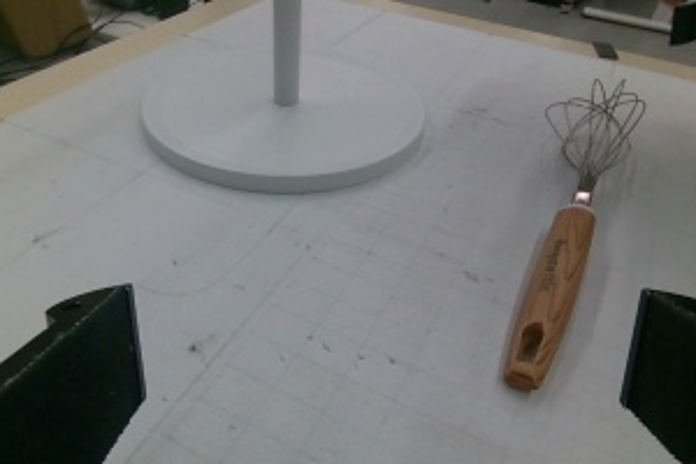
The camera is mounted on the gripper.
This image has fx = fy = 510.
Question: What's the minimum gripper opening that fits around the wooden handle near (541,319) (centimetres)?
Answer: 2.2

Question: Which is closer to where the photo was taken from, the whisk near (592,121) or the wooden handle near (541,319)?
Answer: wooden handle

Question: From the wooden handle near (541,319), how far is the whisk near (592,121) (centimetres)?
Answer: 26.3

